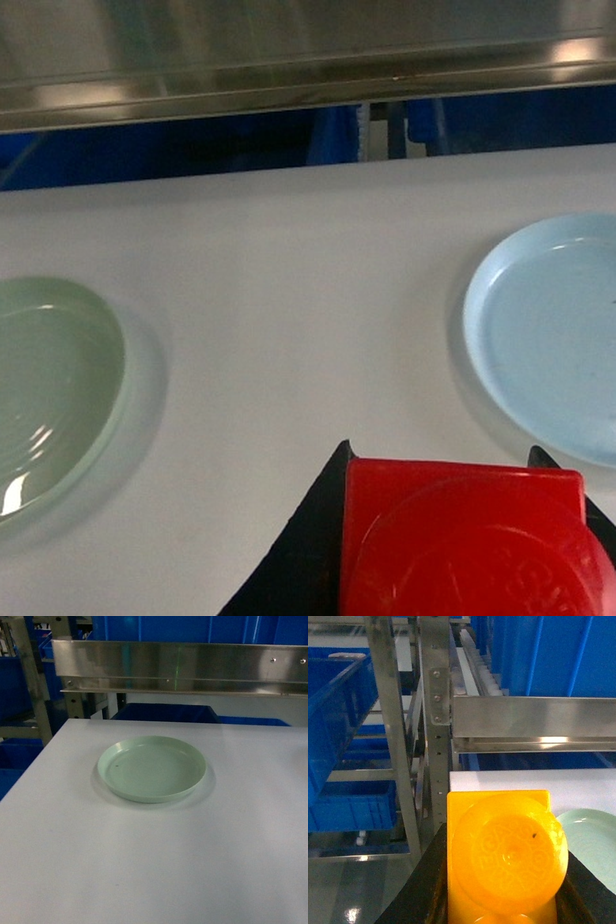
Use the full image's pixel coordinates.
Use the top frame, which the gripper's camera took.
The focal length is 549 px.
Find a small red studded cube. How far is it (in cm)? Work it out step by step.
Position in the image: (468, 563)
Opposite edges: (341, 555), (607, 555)
Apparent span = 607 - 341 = 266 px
Physical span ≈ 3.0 cm
Depth = focal length · physical span / apparent span = 549 · 3.0 / 266 = 6.2 cm
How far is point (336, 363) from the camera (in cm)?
35.5
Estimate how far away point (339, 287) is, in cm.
39.0
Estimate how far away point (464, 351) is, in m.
0.35
